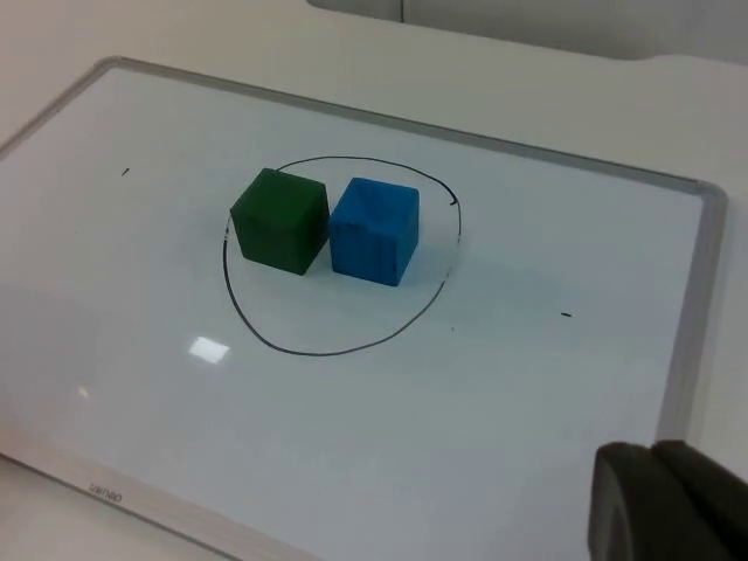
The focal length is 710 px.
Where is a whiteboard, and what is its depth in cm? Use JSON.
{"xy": [437, 443], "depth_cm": 42.5}
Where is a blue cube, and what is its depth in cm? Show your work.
Location: (372, 228)
Edges: (364, 279), (383, 182)
Size in pixels = √((383 − 364)² + (279 − 182)²) = 99 px
Real size ≈ 6.9 cm
Distance from the camera = focal length × real size ÷ size in pixels = 710 × 6.9 ÷ 99 = 49.5 cm
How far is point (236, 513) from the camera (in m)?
0.40
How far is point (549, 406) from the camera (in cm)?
43.8
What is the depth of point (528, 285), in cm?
50.3
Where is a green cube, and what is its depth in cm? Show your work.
Location: (282, 213)
Edges: (266, 265), (293, 175)
Size in pixels = √((293 − 266)² + (265 − 175)²) = 94 px
Real size ≈ 6.8 cm
Distance from the camera = focal length × real size ÷ size in pixels = 710 × 6.8 ÷ 94 = 51.4 cm
